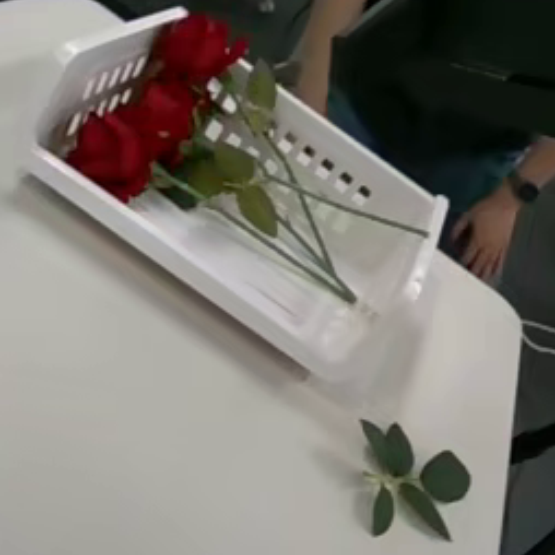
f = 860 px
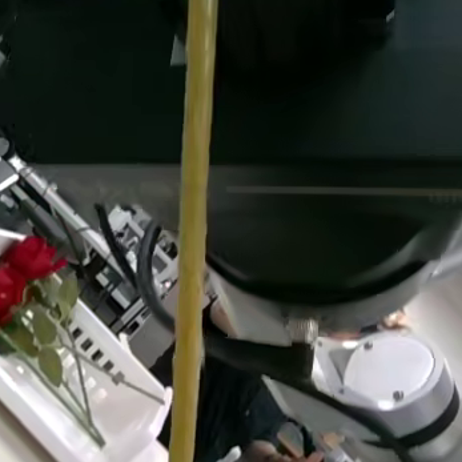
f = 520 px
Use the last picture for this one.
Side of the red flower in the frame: left.
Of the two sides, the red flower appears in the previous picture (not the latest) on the left.
